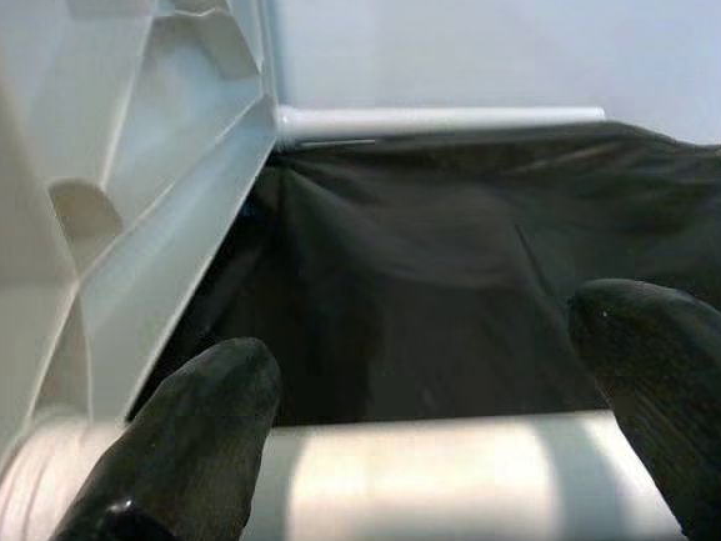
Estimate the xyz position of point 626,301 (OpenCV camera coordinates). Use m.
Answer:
(0.044, 0.005, 0.083)

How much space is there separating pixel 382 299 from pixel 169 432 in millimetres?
213

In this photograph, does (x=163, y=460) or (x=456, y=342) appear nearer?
(x=163, y=460)

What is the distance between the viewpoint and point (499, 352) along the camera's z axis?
0.233 meters

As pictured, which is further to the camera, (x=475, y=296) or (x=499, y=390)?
(x=475, y=296)

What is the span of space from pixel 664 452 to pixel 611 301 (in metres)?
0.026

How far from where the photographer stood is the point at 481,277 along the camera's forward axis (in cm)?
31.4

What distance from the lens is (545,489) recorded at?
128mm

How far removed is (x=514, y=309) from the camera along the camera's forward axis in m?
0.274

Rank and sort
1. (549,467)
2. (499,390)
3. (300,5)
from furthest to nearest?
(300,5), (499,390), (549,467)

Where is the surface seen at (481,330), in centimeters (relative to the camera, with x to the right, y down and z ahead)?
(6.1, 3.0, 25.2)

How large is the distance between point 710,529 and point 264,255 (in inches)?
11.19

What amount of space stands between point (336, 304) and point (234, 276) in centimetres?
6.4

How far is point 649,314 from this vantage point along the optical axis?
3.03 inches

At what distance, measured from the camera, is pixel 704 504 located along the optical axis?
64mm

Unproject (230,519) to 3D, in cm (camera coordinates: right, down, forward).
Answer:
(-1.9, 3.7, 7.6)

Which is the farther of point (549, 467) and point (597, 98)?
point (597, 98)

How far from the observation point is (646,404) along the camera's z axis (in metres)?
0.075

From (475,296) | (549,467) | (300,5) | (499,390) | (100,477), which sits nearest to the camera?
(100,477)

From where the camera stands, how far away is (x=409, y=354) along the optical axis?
0.746 ft

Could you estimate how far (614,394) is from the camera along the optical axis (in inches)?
3.35
